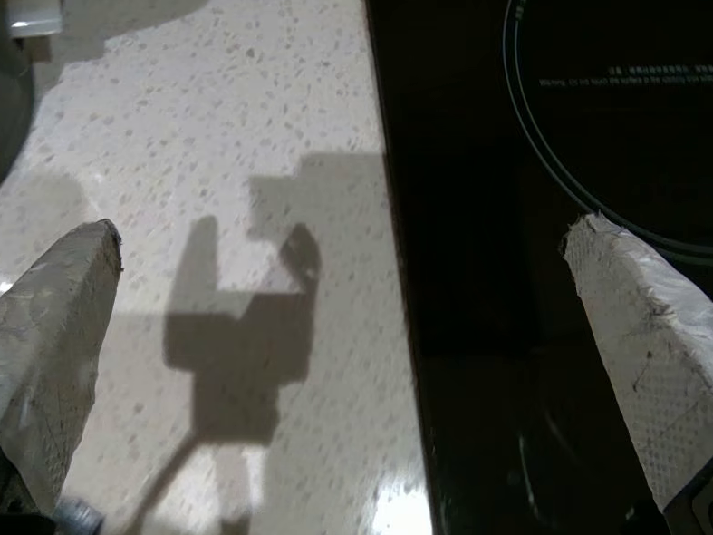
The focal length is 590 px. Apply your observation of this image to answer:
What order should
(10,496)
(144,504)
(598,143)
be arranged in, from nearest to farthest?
1. (10,496)
2. (144,504)
3. (598,143)

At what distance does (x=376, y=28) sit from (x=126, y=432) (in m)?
0.21

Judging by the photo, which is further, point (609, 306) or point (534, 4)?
point (534, 4)

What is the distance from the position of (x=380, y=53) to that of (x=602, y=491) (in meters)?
0.21

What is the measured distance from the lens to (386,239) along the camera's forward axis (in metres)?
0.26

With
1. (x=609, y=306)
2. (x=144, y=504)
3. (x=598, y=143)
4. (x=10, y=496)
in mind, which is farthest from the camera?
(x=598, y=143)

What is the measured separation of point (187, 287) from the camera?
0.23m

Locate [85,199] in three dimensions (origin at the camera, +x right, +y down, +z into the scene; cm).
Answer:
(-11.1, -2.8, 23.0)

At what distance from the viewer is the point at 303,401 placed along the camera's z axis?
0.770 feet

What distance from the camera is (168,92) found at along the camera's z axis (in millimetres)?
248

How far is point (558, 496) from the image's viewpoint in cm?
25.0

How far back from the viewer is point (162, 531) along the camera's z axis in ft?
0.69

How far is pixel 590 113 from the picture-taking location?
11.60 inches

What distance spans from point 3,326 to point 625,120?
0.29m

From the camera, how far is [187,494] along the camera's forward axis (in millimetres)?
216

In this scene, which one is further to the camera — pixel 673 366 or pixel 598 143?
pixel 598 143

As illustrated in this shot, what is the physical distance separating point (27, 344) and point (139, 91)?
0.641ft

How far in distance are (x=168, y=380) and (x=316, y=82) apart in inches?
5.74

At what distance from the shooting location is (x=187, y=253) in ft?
0.77

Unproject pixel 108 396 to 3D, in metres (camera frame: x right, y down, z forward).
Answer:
(-0.096, 0.050, 0.217)

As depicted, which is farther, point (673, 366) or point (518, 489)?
point (518, 489)

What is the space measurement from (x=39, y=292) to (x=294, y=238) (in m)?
0.16

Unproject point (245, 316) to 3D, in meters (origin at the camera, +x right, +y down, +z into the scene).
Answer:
(-0.046, 0.020, 0.236)
